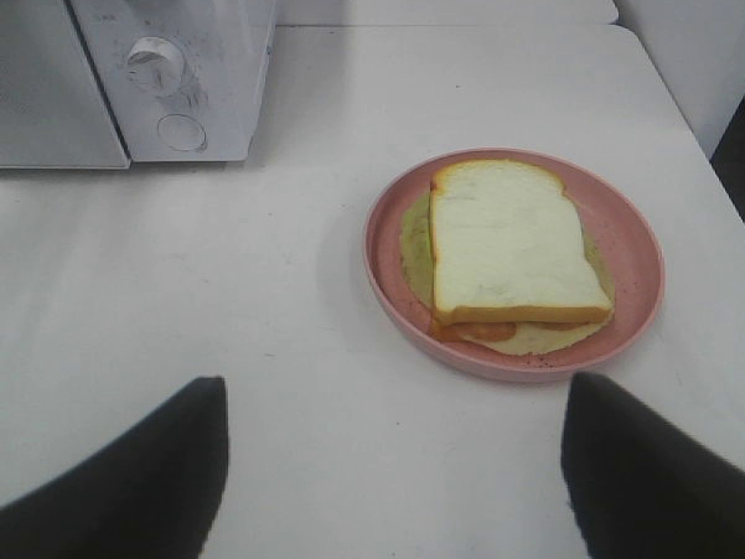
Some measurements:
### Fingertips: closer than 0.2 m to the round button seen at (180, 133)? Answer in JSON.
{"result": false}

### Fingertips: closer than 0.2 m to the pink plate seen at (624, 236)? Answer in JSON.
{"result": false}

